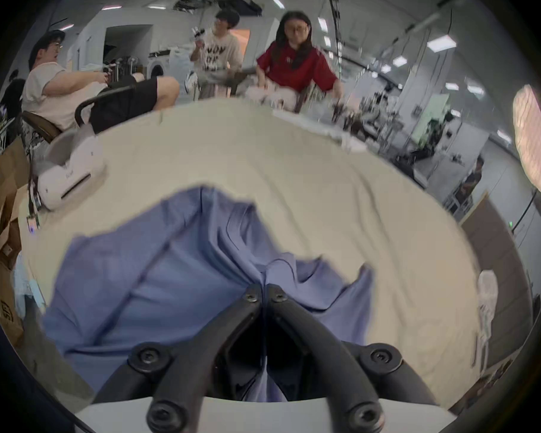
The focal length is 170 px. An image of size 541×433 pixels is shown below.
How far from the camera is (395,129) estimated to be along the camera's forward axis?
114.24 inches

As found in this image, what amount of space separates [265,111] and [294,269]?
2.540ft

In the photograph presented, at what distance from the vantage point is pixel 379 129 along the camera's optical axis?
3.103 metres

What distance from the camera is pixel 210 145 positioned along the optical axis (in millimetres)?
369

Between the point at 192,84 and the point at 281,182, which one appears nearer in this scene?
the point at 281,182

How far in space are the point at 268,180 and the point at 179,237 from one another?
21.1cm

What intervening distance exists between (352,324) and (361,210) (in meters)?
0.261

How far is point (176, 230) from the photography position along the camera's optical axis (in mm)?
178

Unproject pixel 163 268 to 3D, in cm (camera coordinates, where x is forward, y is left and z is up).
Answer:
(15.0, 11.3, -5.6)

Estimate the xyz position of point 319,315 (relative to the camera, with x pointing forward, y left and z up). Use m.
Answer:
(0.172, -0.058, -0.115)

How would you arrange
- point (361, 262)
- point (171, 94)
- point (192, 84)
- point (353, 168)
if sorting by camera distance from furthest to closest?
point (192, 84)
point (171, 94)
point (353, 168)
point (361, 262)

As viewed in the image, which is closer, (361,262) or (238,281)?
(238,281)

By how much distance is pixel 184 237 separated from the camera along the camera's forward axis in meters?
0.180

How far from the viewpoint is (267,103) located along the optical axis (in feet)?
2.802

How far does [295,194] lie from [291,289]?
0.198 metres

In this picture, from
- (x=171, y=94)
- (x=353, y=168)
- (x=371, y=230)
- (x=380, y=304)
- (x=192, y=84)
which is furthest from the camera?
(x=192, y=84)

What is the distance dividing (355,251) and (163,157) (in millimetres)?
422

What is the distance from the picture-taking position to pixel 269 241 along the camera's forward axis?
8.68 inches

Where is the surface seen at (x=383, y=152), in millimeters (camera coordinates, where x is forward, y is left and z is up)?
(2978, -2459, 1370)

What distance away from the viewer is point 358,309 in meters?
0.190

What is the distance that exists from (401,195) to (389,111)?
3.785m

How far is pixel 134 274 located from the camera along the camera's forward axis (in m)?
0.131

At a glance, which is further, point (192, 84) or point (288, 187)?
point (192, 84)
